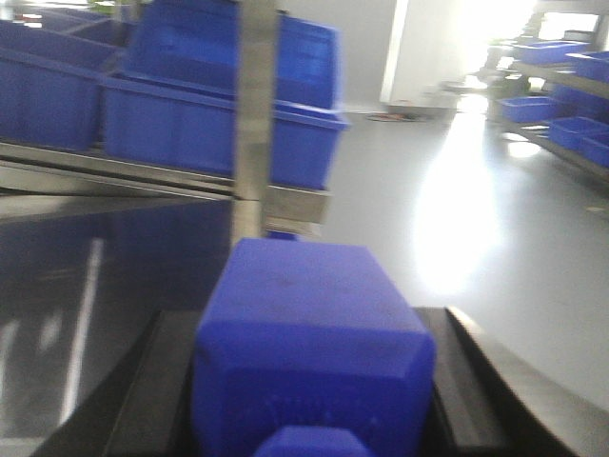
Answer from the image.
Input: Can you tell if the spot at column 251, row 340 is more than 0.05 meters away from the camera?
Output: yes
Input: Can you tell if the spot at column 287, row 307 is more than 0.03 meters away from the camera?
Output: yes
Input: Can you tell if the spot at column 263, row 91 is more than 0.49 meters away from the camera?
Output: yes
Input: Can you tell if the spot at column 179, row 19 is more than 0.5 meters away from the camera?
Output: yes
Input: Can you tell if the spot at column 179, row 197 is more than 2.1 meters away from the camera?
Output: no
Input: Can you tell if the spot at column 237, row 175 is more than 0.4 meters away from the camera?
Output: yes
